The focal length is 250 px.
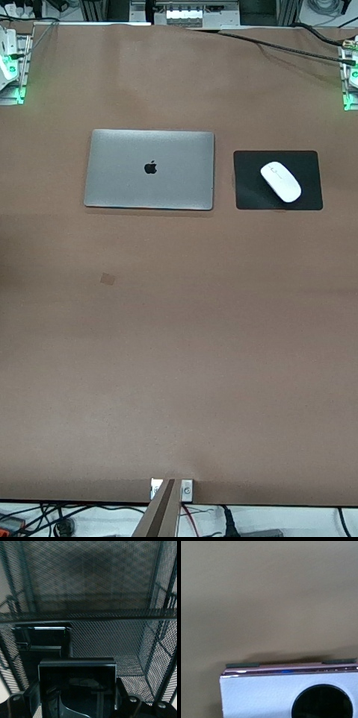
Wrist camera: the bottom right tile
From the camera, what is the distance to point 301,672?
130 mm

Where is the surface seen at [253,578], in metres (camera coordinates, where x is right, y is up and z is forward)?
(-0.008, 0.028, 0.143)

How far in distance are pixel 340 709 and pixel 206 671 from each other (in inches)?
3.10

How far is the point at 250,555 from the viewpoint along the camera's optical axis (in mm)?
140

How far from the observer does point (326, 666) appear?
5.24 inches

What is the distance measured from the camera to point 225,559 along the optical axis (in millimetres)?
140

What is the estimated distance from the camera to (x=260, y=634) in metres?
0.150

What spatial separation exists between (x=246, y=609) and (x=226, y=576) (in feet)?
0.067

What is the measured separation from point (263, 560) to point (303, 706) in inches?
3.18

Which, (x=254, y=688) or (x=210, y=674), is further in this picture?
(x=210, y=674)

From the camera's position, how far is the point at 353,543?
0.460 ft

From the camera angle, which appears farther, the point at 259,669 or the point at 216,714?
the point at 216,714

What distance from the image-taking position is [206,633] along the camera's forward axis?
0.149 metres

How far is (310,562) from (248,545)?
0.113 ft

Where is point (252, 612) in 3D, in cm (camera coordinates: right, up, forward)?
(-0.9, 0.9, 14.7)

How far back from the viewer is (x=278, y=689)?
13.1 centimetres

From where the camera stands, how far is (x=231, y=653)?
152mm

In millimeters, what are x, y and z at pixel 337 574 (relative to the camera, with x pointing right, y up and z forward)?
(39, 32, 144)

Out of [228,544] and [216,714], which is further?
[216,714]

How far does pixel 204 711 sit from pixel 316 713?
6.9cm

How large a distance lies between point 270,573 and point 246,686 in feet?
0.204
